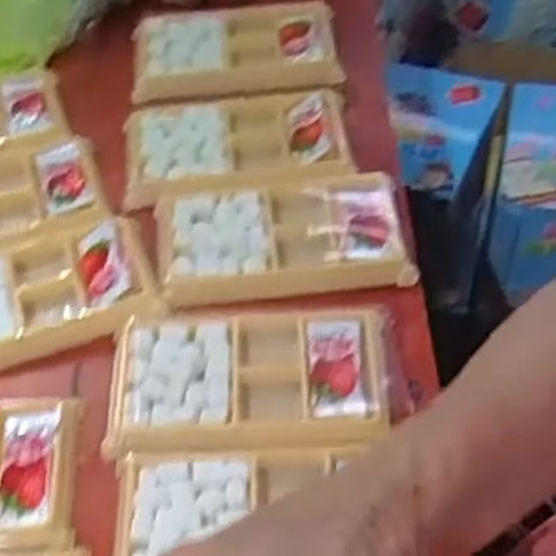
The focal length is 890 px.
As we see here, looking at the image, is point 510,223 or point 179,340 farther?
point 510,223

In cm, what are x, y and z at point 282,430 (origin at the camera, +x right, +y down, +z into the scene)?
(0.2, 7.1, 41.2)

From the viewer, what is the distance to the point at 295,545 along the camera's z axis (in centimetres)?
23.1

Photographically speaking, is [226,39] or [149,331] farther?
[226,39]

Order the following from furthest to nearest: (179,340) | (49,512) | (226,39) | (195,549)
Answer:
(226,39) > (179,340) > (49,512) > (195,549)

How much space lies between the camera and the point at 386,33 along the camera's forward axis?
1203 mm

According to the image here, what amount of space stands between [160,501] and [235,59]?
321 millimetres

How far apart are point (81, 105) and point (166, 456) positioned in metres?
0.310

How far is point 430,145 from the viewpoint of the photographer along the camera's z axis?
0.806 metres

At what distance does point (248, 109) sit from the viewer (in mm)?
573

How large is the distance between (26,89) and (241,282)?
229 millimetres

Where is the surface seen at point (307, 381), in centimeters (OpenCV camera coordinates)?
(1.5, 5.1, 43.4)

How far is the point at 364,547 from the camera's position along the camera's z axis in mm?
230

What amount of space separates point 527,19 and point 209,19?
0.770 metres

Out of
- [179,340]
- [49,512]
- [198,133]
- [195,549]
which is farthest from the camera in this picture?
[198,133]

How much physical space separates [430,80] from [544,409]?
1.872ft

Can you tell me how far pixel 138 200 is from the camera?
21.10 inches

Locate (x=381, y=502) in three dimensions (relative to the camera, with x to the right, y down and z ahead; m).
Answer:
(0.028, 0.062, 0.242)

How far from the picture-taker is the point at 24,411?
422 mm

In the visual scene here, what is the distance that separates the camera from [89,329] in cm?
46.1

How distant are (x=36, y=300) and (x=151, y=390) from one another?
0.306 feet

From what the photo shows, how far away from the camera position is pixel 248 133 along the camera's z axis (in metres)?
0.561

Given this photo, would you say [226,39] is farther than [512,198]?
No
